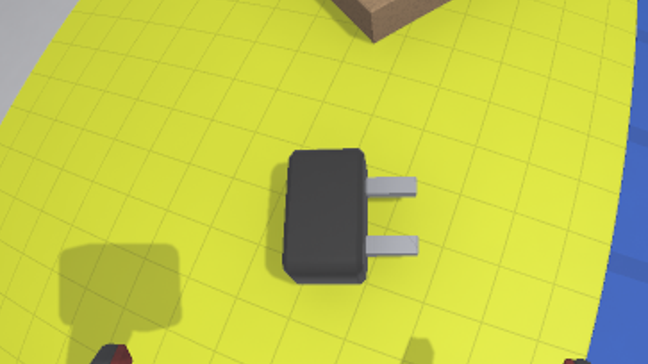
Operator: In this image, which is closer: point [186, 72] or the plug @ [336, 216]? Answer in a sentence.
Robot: That would be the plug @ [336, 216].
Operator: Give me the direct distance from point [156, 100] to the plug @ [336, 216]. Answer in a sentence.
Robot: It's about 11.5 cm.
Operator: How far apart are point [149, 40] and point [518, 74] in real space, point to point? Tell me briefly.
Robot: Roughly 18.0 cm.
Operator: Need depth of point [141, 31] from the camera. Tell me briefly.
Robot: Maybe 25.1 cm.
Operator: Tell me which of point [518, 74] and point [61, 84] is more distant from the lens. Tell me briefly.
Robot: Point [61, 84], I'd say.
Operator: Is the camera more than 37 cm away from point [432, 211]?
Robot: no
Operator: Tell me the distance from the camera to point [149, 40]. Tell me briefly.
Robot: Around 24.8 cm.
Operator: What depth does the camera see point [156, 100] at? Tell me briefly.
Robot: About 23.1 cm.
